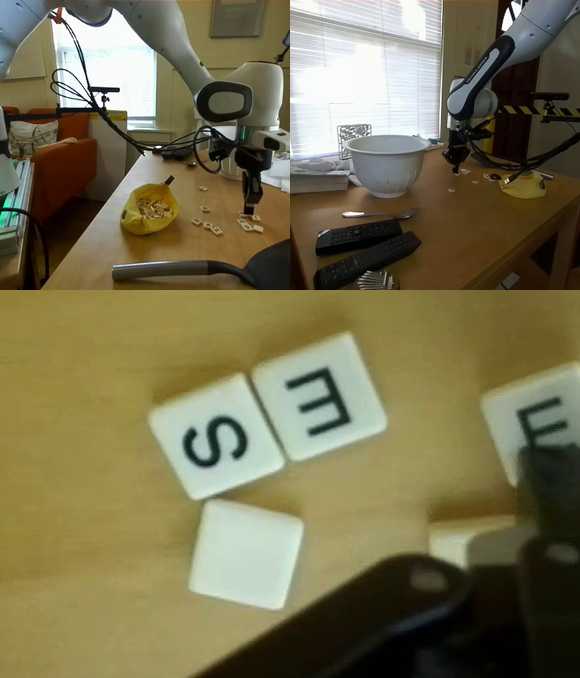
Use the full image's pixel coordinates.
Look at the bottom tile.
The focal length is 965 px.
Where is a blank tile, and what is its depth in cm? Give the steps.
Location: (247, 556)
Edge pixels: (195, 543), (296, 566)
Size in the image = sqrt((296 - 195)^2 + (566 - 543)^2) = 104 px
Real size: about 1.9 cm
Distance = focal length * real size / size in the image = 965 * 1.9 / 104 = 17.6 cm
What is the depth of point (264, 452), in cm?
17.1
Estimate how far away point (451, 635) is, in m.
0.118
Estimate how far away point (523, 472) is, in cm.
16.5
